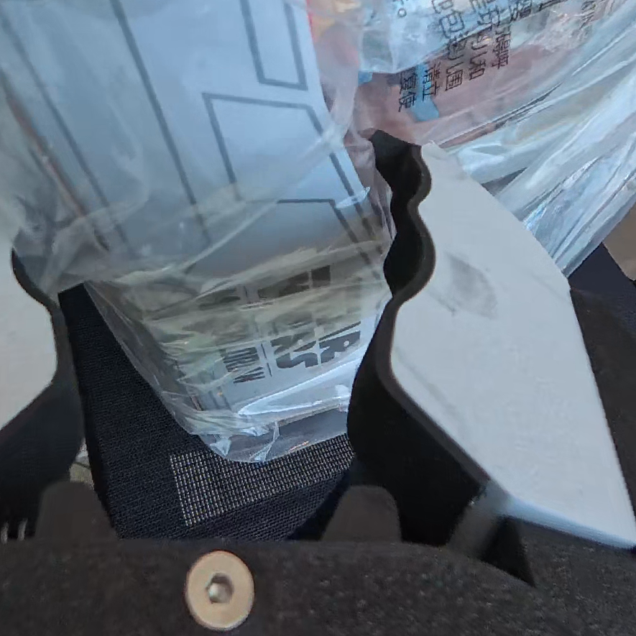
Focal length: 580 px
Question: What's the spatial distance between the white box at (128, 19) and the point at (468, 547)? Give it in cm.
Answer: ~7.3 cm.

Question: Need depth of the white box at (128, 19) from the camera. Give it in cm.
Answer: ~6.4 cm.

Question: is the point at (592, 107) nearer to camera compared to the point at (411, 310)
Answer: No.

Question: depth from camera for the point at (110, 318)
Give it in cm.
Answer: ~15.7 cm.

